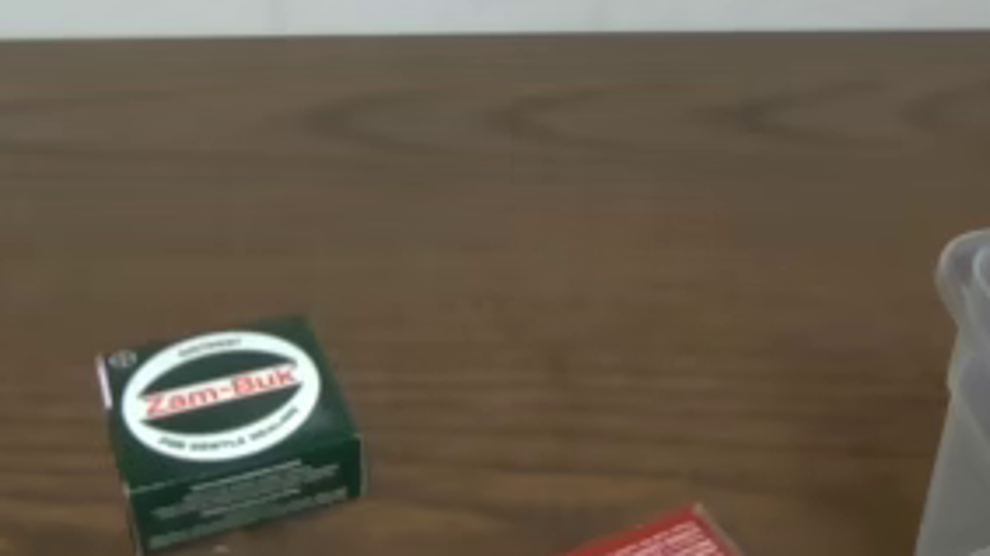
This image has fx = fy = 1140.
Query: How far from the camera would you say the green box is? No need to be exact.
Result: Its depth is about 0.31 m.
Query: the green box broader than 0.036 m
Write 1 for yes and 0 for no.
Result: 1
